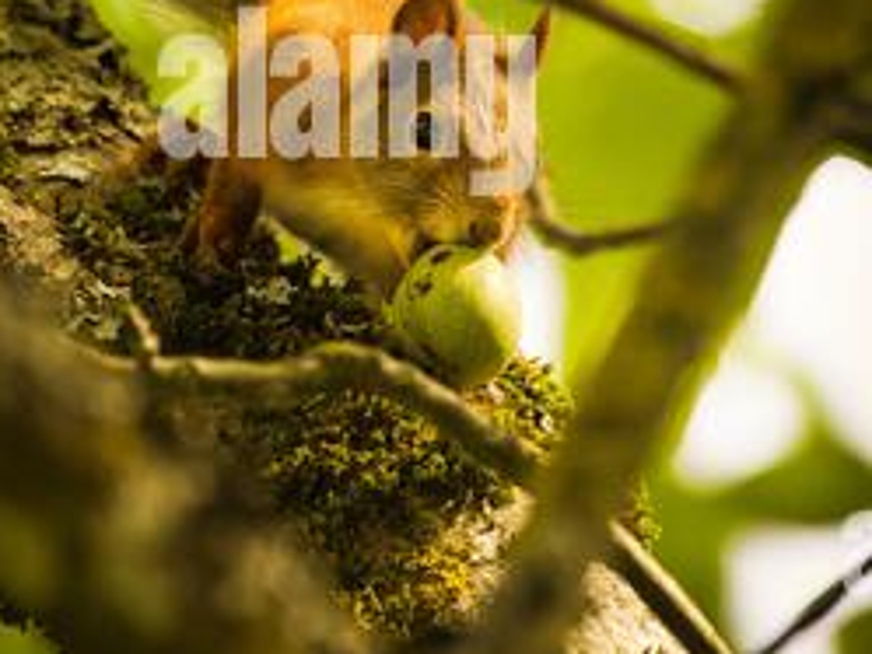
Input: How wide is the green nut, for grasping purposes?
Output: 3.0 centimetres
Input: What's the distance from my viewpoint to the green nut?
Output: 58.7 centimetres
